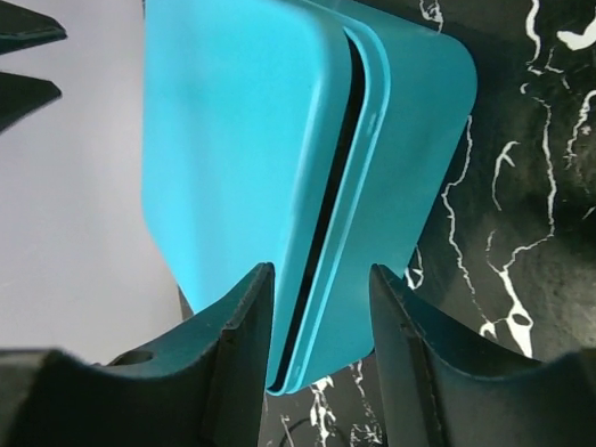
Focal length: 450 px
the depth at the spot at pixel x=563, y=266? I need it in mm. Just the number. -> 157
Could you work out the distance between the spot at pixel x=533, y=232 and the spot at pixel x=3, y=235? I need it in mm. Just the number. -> 475
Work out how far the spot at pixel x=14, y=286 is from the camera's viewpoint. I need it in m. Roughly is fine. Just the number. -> 0.46
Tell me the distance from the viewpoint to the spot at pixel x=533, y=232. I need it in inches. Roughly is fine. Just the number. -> 6
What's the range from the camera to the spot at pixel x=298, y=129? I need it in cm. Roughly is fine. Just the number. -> 15
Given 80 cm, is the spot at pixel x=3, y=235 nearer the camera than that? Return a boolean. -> True
